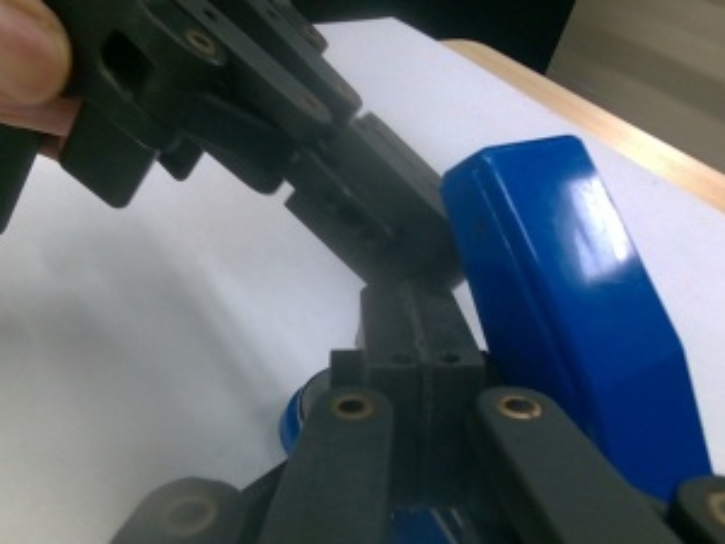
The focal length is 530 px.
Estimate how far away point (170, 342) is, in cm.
17.5
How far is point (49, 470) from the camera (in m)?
0.139
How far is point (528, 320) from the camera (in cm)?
7.3
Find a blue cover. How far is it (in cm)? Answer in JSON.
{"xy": [583, 344], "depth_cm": 7.0}
